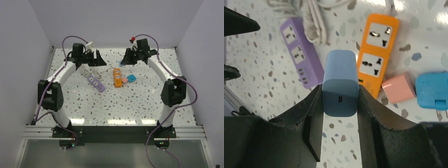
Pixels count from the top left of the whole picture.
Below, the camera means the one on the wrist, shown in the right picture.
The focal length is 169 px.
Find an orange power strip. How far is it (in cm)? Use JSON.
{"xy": [375, 54], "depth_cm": 27.1}
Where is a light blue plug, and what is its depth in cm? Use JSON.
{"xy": [339, 79], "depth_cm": 12.0}
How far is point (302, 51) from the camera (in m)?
0.362
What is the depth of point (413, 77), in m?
0.277
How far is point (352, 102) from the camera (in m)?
0.100
